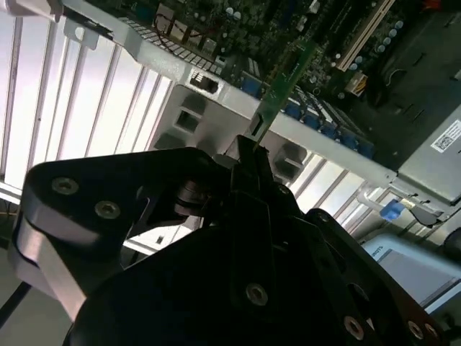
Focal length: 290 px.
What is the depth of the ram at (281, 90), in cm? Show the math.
Physical span ≈ 1.2 cm
Edges: (271, 84), (290, 95)
Span in the image = √((290 - 271)² + (95 - 84)²) = 22 px
Distance = focal length · physical span / span in the image = 290 · 1.2 / 22 = 15.8 cm
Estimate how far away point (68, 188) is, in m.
0.07
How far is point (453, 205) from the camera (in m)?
0.25
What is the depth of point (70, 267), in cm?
6.6
